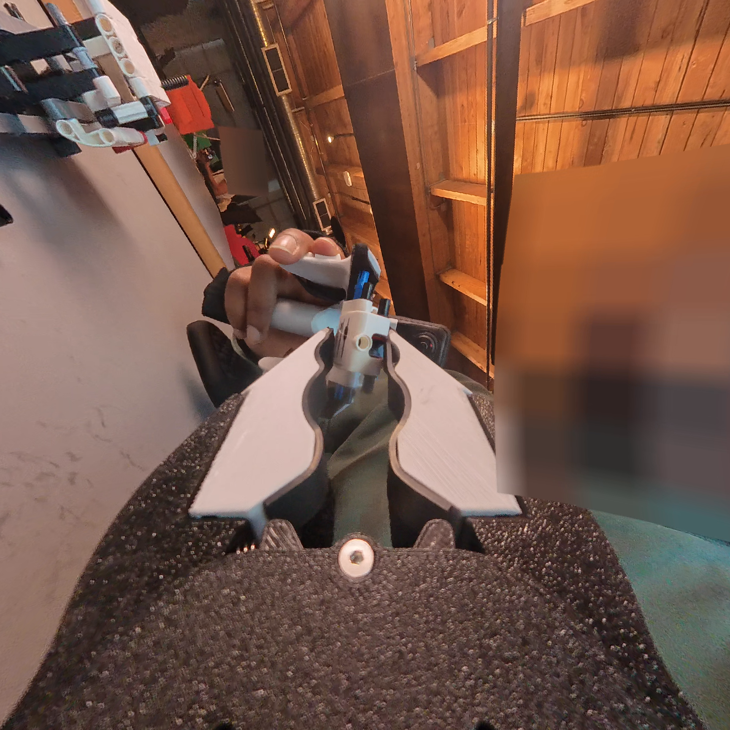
Question: How much deeper does the spot at column 157, row 358 sit in the image than the spot at column 35, row 352? I need it in cm. Roughly is fine. Answer in a sentence.
Answer: The spot at column 157, row 358 is more remote from the camera than the spot at column 35, row 352 by 9 cm.

Question: Find out if the spot at column 394, row 208 is farther than 200 cm from the camera
Answer: Yes

Question: Calculate the distance from the spot at column 394, row 208 to the spot at column 35, row 352. I need it in cm. Roughly is fine. Answer in a sentence.
Answer: Taking depth into account, the spot at column 394, row 208 and the spot at column 35, row 352 are 455 cm apart.

Question: Check the photo: how much farther is the spot at column 684, row 105 than the spot at column 41, row 157? I need it in cm. Roughly is fine. Answer in a sentence.
Answer: Seen from the camera, the spot at column 684, row 105 lies further off than the spot at column 41, row 157 by about 163 cm.

Question: I need the depth offset of the spot at column 391, row 177 relative to the spot at column 358, row 84, please. I need it in cm. Roughly is fine. Answer in a sentence.
Answer: The extra depth of the spot at column 391, row 177 over the spot at column 358, row 84 is 62 cm.

